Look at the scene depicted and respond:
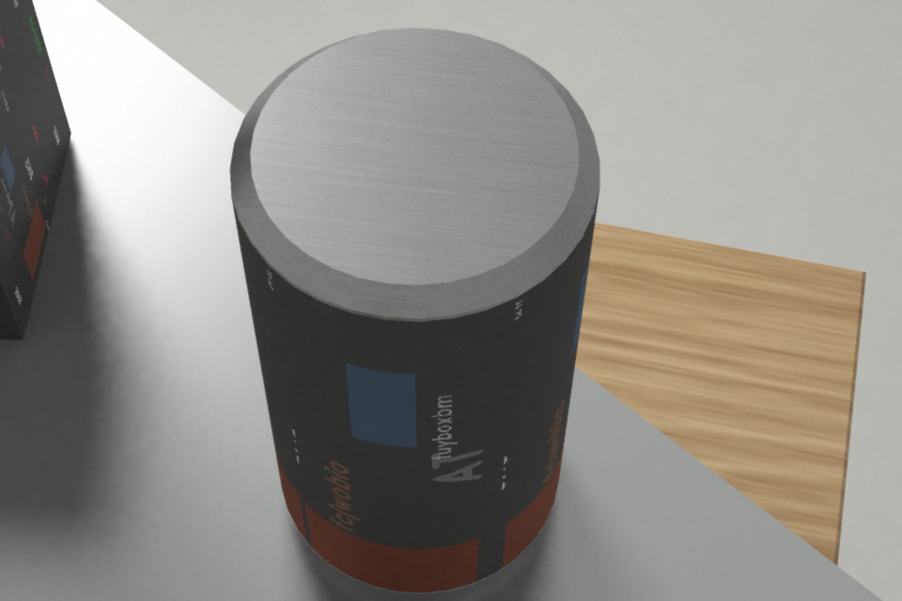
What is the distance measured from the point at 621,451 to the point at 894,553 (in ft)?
4.361

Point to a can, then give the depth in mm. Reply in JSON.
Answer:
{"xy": [416, 297], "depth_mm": 267}

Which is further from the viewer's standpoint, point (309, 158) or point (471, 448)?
point (471, 448)

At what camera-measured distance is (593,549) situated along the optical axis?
1.223 feet

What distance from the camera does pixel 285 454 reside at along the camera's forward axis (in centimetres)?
33.9

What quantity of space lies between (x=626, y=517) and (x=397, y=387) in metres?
0.110

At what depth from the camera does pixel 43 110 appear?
412 millimetres

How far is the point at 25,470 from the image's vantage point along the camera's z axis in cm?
38.3

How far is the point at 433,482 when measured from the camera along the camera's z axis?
317 millimetres

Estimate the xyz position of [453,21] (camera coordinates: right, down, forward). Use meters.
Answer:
(0.003, -0.356, 2.039)

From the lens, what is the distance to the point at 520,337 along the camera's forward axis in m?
0.283

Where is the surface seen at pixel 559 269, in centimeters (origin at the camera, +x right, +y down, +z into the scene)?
(1.9, -0.5, 27.5)

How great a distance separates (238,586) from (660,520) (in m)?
0.100

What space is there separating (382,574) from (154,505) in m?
0.061

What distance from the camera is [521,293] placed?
27.1 cm

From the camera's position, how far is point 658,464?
1.265 feet

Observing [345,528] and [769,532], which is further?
[769,532]

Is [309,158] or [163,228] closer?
[309,158]
